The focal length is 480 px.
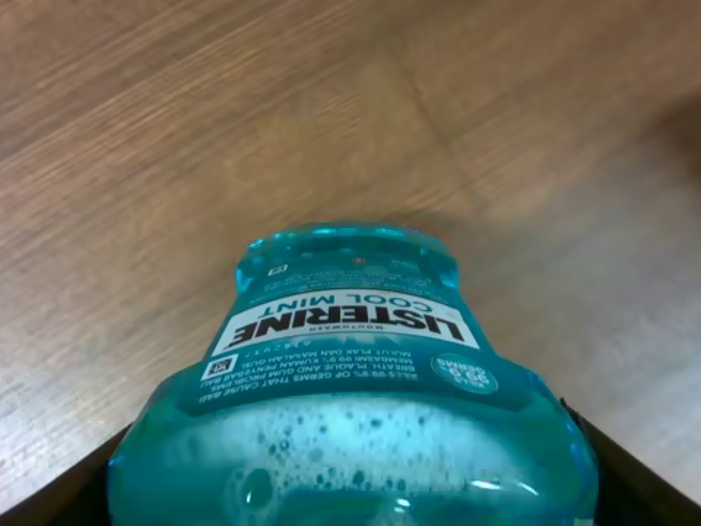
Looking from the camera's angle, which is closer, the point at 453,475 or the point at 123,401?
the point at 453,475

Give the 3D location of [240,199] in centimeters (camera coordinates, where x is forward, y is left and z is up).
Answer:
(21.4, 5.0, 2.9)

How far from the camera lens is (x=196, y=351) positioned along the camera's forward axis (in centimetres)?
20.7

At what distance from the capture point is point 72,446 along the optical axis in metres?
0.202

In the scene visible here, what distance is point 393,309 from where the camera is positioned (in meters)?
0.096

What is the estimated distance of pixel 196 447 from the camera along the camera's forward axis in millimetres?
68

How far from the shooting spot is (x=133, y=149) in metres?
0.217

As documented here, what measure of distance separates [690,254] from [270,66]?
0.697 ft

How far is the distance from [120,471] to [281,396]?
0.025 m

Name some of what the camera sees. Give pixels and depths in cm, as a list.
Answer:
- teal Listerine Cool Mint bottle (346, 395): 6.8 cm

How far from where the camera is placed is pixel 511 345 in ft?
0.681

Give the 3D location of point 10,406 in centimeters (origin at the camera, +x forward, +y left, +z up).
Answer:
(20.4, 14.6, -6.2)

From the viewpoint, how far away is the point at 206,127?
0.218 meters

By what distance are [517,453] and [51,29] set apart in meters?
0.265

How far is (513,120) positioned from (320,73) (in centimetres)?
9.3

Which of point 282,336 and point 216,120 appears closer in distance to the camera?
point 282,336

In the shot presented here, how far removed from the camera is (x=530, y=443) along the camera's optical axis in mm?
67

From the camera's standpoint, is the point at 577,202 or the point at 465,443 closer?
the point at 465,443
